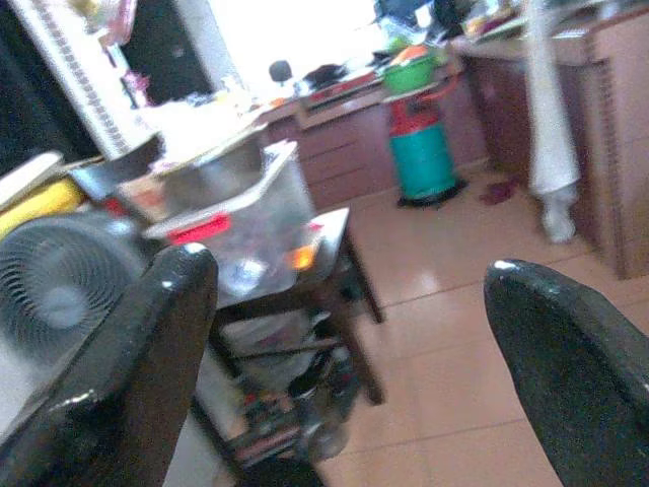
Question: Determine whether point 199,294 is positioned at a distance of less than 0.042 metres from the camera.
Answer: no

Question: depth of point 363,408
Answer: I'd estimate 1.103 metres.

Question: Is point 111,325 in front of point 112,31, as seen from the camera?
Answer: yes

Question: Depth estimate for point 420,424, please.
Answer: 1.001 metres from the camera.

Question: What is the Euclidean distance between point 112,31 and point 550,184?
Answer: Close to 1.336 metres.

